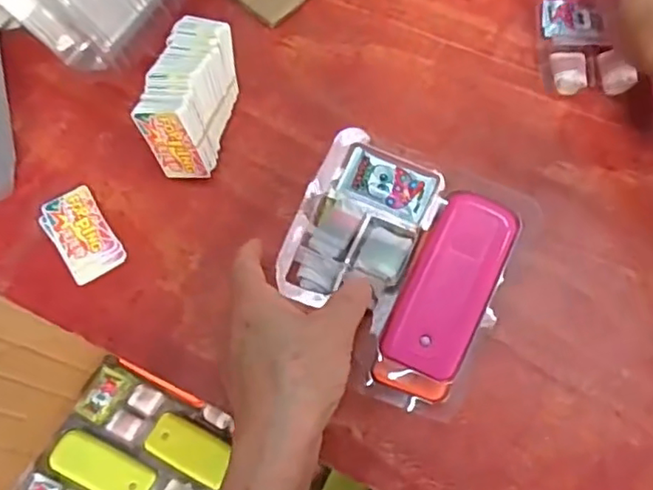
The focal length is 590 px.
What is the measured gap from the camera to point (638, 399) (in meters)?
0.321

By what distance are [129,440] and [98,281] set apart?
0.342m

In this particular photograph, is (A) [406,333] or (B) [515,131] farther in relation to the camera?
(B) [515,131]

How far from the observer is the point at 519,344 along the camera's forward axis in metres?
0.341

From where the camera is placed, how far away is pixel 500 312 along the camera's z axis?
348 millimetres

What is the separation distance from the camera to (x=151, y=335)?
370 mm

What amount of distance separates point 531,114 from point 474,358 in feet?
0.586

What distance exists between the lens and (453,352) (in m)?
0.320

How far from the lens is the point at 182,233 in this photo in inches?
15.61

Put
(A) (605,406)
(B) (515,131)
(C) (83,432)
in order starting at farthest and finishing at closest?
1. (C) (83,432)
2. (B) (515,131)
3. (A) (605,406)

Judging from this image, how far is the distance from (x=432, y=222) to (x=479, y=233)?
0.028 metres

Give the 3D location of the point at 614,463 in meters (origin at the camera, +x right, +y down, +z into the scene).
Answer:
(0.164, 0.124, 0.311)

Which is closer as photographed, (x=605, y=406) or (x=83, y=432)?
(x=605, y=406)

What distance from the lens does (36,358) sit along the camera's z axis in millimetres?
626

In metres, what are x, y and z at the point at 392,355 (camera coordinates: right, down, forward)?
(0.039, 0.061, 0.324)

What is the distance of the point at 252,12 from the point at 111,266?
210mm

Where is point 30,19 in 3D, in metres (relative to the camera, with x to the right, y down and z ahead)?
(-0.183, -0.143, 0.420)

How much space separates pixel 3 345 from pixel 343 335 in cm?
42.3

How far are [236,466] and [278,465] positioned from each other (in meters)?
0.020

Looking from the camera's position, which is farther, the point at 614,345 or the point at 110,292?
the point at 110,292

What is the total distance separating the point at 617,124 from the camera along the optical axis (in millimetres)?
383

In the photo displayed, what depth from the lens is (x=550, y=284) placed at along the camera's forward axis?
1.151 ft

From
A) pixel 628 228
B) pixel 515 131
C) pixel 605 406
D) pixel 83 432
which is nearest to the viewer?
pixel 605 406
